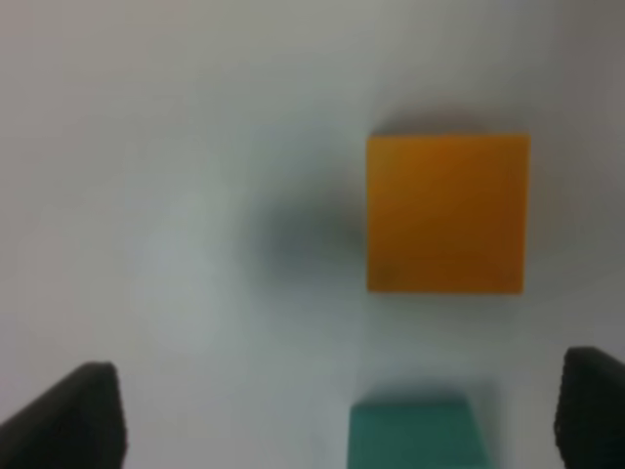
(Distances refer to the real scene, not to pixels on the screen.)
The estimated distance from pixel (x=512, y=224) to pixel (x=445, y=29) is 6.6 cm.
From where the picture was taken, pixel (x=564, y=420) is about 11.7 cm away.
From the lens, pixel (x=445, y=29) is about 17.7 cm away.
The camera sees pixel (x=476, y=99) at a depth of 18.0 cm.
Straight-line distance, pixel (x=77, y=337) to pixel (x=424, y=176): 12.6 cm.
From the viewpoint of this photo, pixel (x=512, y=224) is 14.9 cm away.
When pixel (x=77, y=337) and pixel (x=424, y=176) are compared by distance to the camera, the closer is pixel (x=424, y=176).
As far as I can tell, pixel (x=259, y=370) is 19.5 cm from the camera.
